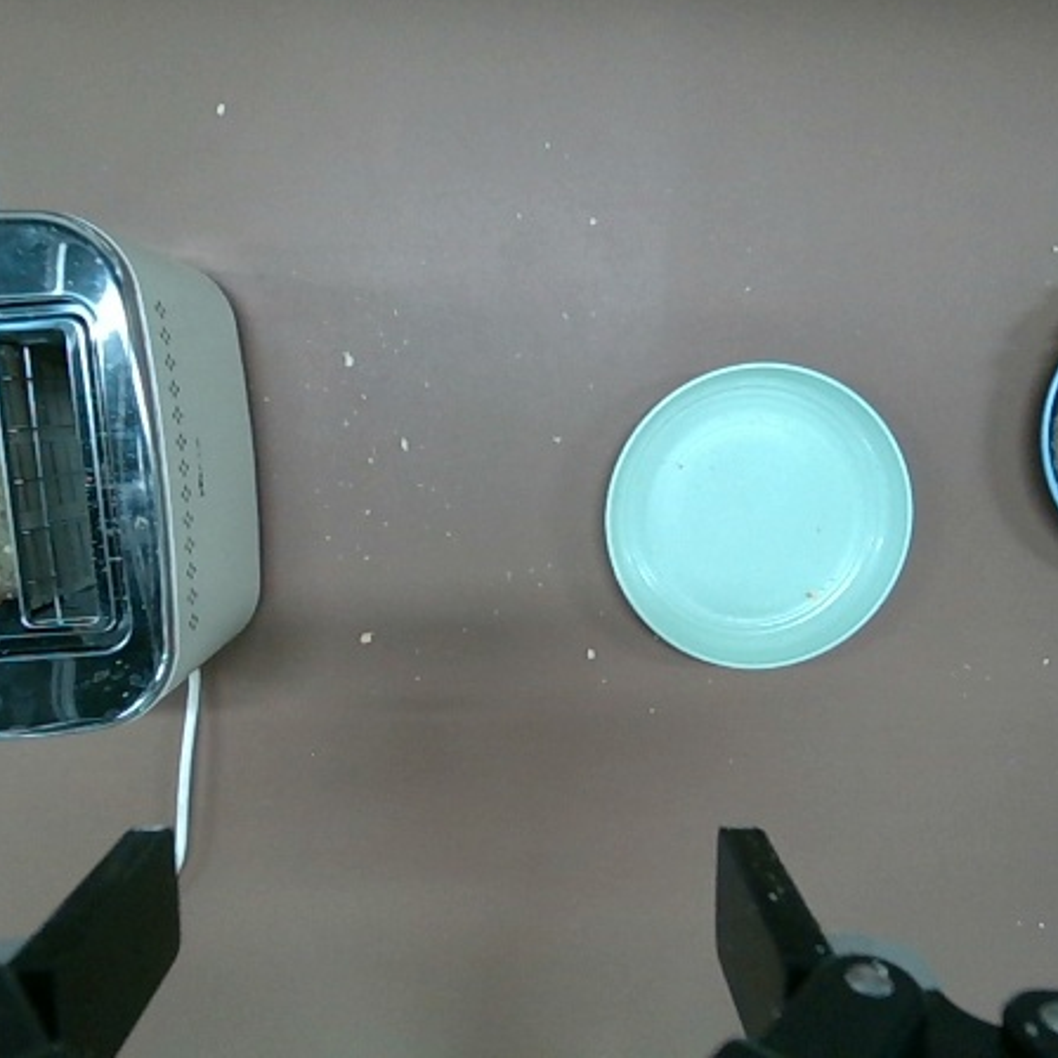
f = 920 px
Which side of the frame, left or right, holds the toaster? Left
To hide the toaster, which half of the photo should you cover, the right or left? Left
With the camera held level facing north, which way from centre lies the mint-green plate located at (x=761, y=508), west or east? East
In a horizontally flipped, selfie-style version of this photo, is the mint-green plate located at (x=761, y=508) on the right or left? Left
